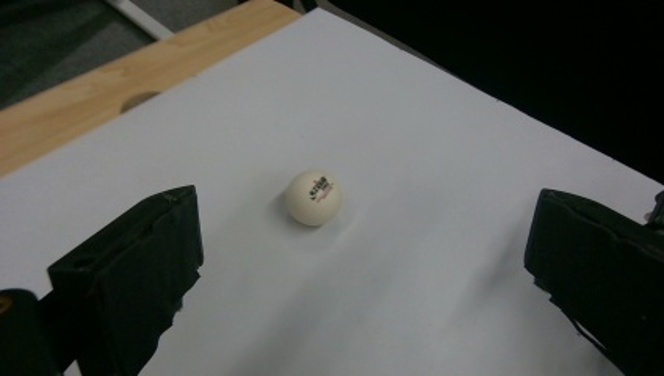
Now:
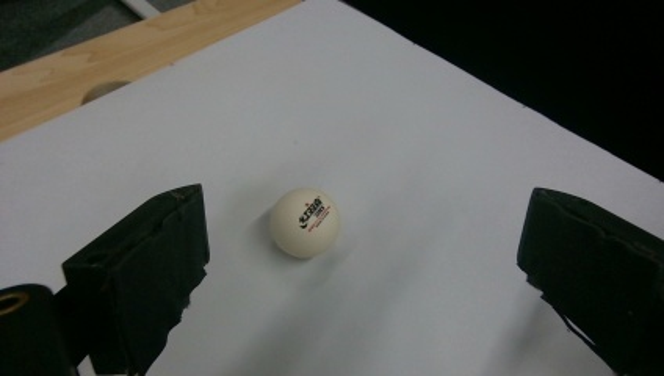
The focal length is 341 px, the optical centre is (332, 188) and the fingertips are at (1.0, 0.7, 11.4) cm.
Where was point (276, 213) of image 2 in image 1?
[290, 191]
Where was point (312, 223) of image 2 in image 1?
[319, 195]
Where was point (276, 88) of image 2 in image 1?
[284, 93]
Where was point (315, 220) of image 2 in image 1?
[322, 193]
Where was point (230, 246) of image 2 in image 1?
[254, 220]
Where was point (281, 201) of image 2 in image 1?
[293, 181]
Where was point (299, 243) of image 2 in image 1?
[310, 213]
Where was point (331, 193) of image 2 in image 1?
[334, 174]
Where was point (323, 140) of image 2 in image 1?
[325, 134]
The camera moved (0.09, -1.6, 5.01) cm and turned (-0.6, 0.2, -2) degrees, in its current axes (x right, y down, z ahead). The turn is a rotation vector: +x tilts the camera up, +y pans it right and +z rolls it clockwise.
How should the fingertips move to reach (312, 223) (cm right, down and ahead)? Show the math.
In image 1: (319, 195)
Lens distortion: small
With the camera's turn undone = (319, 195) rotated by (0.6, -0.2, 2) degrees = (318, 191)
Shift in y = 191 - 223 = -32 px
Pixels from centre = 191 - 188 = 3 px
Depth = (focal length * move down - pixels from centre * move ahead) / shift = (341 * (-1.6) - 3 * 5.01) / (-32) = (-545.6 - 15.03) / (-32) = -560.63 / (-32) = 17.5 cm
Right of the camera = (x - centre x) * depth / focal length = (312 - 332) * 17.5 / 341 = -1.0 cm
Down from the camera = (y - centre y) * depth / focal length = (223 - 188) * 17.5 / 341 = 1.8 cm
Offset = (right, down, depth) - fingertips = (-1.0, 1.8, 17.5) - (1.0, 0.7, 11.4) = (-2.0, 1.1, 6.1) cm
Between the fingers? no
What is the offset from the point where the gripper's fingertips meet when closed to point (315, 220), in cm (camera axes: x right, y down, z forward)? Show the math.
In image 1: (322, 193)
Lens distortion: small
With the camera's turn undone = (322, 193) rotated by (0.6, -0.2, 2) degrees = (321, 189)
Shift in y = 189 - 220 = -31 px
Pixels from centre = 189 - 188 = 1 px
Depth = (focal length * move down - pixels from centre * move ahead) / shift = (341 * (-1.6) - 1 * 5.01) / (-31) = (-545.6 - 5.01) / (-31) = -550.61 / (-31) = 17.8 cm
Right of the camera = (x - centre x) * depth / focal length = (315 - 332) * 17.8 / 341 = -0.9 cm
Down from the camera = (y - centre y) * depth / focal length = (220 - 188) * 17.8 / 341 = 1.7 cm
Offset = (right, down, depth) - fingertips = (-0.9, 1.7, 17.8) - (1.0, 0.7, 11.4) = (-1.9, 1.0, 6.4) cm
Between the fingers? no
